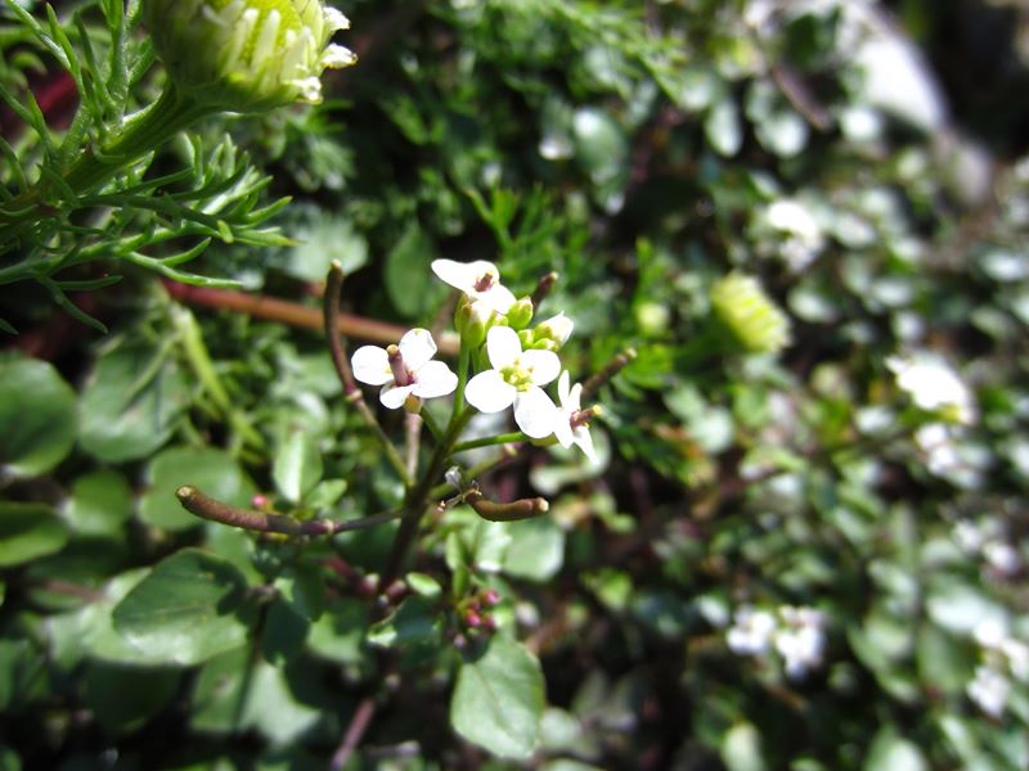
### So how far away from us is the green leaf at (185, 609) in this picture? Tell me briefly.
The distance between the lens and the green leaf at (185, 609) is 7.6 cm.

